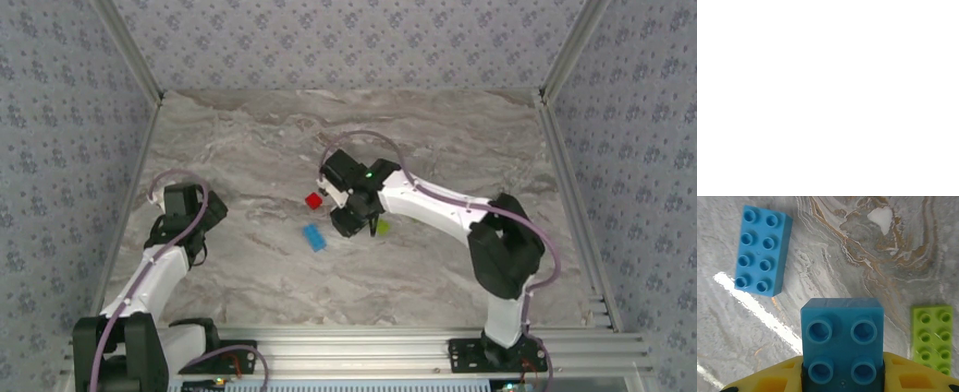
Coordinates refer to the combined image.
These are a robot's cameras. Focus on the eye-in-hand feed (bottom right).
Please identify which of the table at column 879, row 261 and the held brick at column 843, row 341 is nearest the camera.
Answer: The held brick
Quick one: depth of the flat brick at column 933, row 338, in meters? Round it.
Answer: 0.16 meters
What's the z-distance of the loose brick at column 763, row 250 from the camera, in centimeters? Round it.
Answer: 14 centimeters
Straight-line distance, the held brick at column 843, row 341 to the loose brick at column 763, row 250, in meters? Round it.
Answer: 0.10 meters
